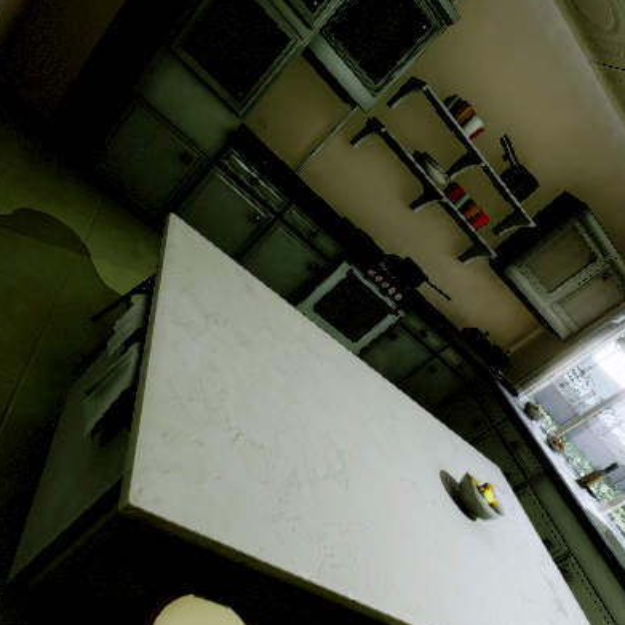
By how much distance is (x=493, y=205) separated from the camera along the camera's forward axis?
4.42 meters

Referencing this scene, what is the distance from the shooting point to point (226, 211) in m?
3.49

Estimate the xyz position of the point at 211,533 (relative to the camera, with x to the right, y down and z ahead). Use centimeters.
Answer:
(-17, 37, 81)

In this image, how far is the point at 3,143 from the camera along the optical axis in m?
2.79

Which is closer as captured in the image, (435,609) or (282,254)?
(435,609)

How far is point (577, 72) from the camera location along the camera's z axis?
13.0 ft

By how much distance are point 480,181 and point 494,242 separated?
593mm

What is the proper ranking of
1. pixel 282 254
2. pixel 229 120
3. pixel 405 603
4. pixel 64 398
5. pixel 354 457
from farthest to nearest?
1. pixel 282 254
2. pixel 229 120
3. pixel 64 398
4. pixel 354 457
5. pixel 405 603

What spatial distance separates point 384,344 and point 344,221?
106cm

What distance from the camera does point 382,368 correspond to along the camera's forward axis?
177 inches

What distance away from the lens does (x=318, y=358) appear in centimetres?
177

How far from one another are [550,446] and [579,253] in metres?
1.74

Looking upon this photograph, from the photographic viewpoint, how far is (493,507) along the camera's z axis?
5.92 ft

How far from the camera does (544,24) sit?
3756mm

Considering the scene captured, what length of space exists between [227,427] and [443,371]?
382 cm

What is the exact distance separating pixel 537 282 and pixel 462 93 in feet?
5.49

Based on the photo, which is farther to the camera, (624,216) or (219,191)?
(624,216)

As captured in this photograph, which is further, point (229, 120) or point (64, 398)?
point (229, 120)

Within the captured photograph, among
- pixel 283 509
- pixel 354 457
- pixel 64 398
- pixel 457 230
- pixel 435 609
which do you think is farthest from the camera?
pixel 457 230

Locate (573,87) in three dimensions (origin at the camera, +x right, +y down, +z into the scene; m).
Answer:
(1.86, -1.61, 4.02)

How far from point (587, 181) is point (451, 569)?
3.96m

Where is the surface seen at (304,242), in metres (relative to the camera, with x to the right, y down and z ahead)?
(-0.07, -0.49, 3.72)

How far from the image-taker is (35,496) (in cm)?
134
